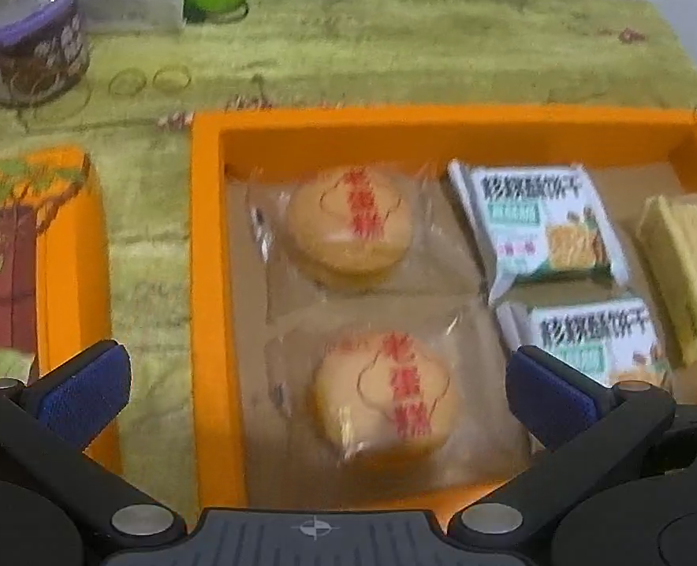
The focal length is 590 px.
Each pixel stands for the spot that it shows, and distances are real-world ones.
Q1. Work out how far the spot at pixel 490,90 is from the spot at pixel 406,346. Roughly is fine. Say it as you would aloud.
A1. two hundred seventy-two millimetres

Q2. Work out how far the spot at pixel 278,95 is from the spot at pixel 442,149. Roughly is fine. Say it as you would aloud.
A2. one hundred thirty-nine millimetres

Q3. Work out how far the spot at pixel 197,198 is from the spot at pixel 210,351. Roughly is fine. Say it as you would aloud.
A3. ninety millimetres

